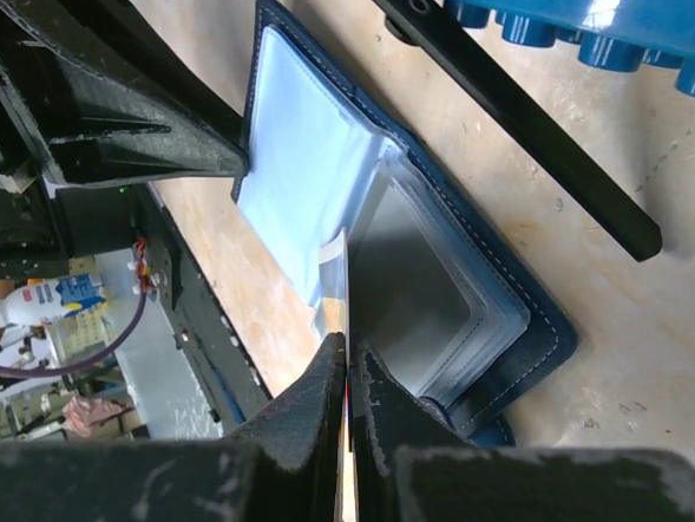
> Need the farther of the surface at (x=308, y=391) and the surface at (x=195, y=53) from the camera.
the surface at (x=195, y=53)
> Pick the farther one: the surface at (x=185, y=184) or the surface at (x=675, y=390).
the surface at (x=185, y=184)
> farther from camera: the surface at (x=611, y=157) than the surface at (x=445, y=188)?
no
> The surface at (x=611, y=157) from the surface at (x=675, y=390), distance?
about 5.1 cm
> Estimate how far from the lens the surface at (x=667, y=247) is.
about 9.9 cm
> Give me the direct distance from the surface at (x=667, y=247) to the surface at (x=308, y=391).
about 7.7 cm
